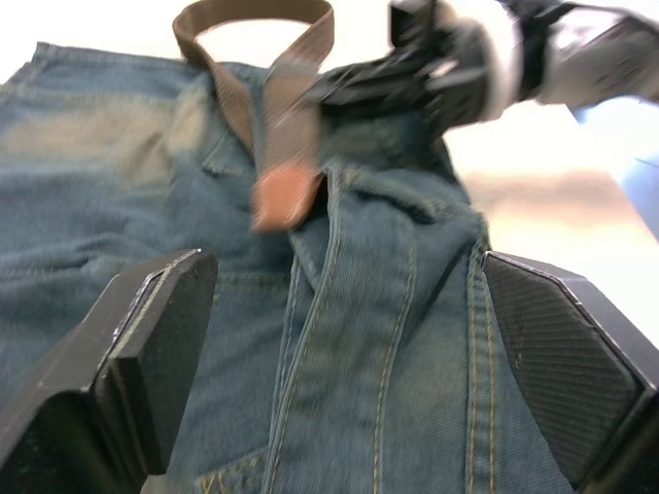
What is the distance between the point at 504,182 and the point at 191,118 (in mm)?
249

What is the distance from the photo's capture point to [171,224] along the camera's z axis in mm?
245

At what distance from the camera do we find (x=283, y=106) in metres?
0.262

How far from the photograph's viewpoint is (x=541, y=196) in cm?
29.3

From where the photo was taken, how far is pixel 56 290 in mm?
212

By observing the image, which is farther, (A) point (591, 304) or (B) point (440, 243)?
(B) point (440, 243)

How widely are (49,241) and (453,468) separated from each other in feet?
0.798

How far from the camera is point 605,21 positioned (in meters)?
0.229

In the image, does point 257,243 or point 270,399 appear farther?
point 257,243

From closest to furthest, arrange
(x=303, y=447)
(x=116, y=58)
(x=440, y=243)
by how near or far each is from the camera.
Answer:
(x=303, y=447)
(x=440, y=243)
(x=116, y=58)

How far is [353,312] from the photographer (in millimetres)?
183

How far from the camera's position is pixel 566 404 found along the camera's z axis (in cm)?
7.0

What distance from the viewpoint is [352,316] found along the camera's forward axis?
0.598ft

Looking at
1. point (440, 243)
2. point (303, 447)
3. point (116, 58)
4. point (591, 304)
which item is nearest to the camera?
point (591, 304)

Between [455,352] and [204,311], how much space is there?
0.130 m

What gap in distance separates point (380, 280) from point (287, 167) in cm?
8.9

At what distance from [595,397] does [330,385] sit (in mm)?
119

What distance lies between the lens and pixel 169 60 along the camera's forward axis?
395 millimetres

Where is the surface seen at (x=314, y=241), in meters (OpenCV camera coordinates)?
(-0.007, -0.002, 0.206)

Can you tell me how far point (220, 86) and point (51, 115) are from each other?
14.0cm

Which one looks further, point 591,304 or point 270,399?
point 270,399

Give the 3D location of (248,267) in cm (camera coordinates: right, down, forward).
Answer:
(-4.5, 1.2, 22.8)

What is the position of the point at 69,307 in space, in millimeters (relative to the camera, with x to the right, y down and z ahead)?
(-134, 32, 207)
